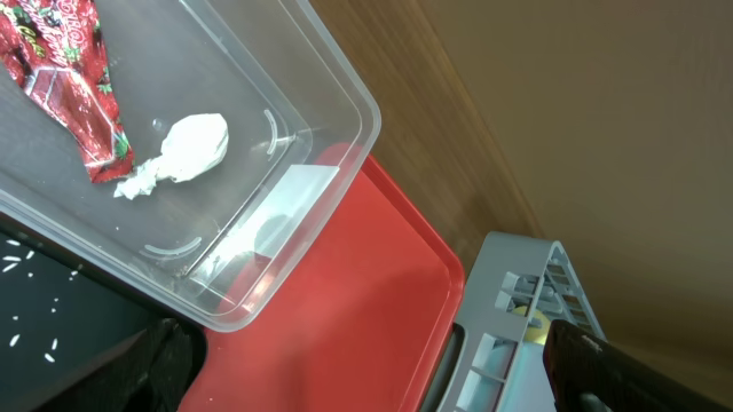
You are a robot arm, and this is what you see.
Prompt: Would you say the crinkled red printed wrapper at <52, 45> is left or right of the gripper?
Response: Left, I think.

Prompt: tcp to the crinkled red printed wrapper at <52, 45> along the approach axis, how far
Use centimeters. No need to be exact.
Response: About 16 cm.

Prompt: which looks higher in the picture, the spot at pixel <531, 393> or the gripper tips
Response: The gripper tips are higher in the picture.

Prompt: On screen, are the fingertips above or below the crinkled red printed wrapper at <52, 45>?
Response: In the photo, the fingertips are below the crinkled red printed wrapper at <52, 45>.

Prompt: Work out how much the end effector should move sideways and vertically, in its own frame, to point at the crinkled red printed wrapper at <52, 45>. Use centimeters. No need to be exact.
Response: It's 18 cm to the left and 6 cm up.

